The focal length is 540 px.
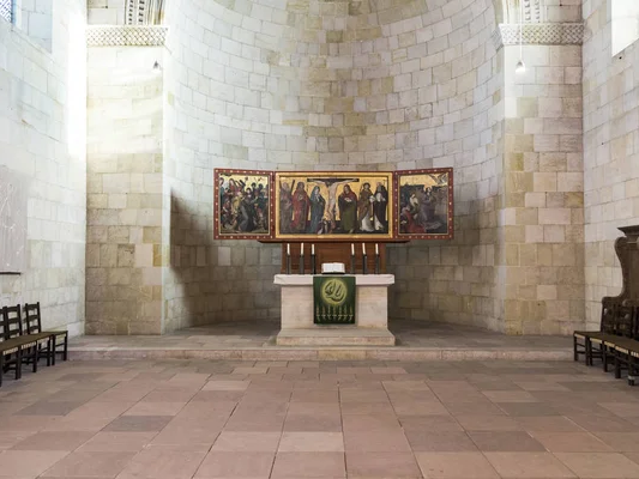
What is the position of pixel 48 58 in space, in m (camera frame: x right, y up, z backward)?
(-4.98, 3.34, -9.96)

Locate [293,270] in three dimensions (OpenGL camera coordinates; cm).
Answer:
(-57, -67, -1176)

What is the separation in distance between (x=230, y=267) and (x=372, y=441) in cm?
925

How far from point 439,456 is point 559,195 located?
8.19 m

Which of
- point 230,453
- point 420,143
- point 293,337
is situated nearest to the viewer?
point 230,453

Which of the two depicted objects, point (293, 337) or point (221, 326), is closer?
point (293, 337)

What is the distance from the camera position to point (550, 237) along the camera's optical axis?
441 inches

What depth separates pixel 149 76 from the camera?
37.2ft

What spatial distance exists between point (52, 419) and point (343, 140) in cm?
1090

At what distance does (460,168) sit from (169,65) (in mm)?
7180

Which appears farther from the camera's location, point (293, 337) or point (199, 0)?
point (199, 0)

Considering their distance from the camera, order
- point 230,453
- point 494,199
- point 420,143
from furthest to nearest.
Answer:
point 420,143 → point 494,199 → point 230,453

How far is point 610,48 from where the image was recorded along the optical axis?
33.3ft

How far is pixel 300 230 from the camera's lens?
11355 mm

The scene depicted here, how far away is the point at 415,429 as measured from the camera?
17.7 ft

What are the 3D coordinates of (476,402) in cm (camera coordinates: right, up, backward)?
(186, -194, -637)

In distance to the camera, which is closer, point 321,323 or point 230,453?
point 230,453

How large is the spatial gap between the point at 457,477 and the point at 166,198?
8.90 m

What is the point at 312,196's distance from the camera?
11.4 metres

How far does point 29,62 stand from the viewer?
30.8ft

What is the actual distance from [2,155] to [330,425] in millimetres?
6825

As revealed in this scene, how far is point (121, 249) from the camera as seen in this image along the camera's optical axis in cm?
1127

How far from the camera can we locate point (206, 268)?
13.2m
